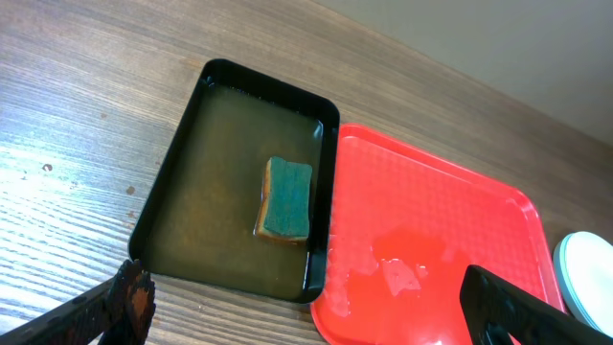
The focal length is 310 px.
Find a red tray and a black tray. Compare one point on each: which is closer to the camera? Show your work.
Red tray: pixel (428, 218), depth ≈ 45.5 cm
Black tray: pixel (190, 240), depth ≈ 31.7 cm
Compare the depths: 31.7 < 45.5
Answer: black tray
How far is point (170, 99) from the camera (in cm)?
38.3
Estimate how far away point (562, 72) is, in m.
0.657
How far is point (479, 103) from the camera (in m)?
0.659
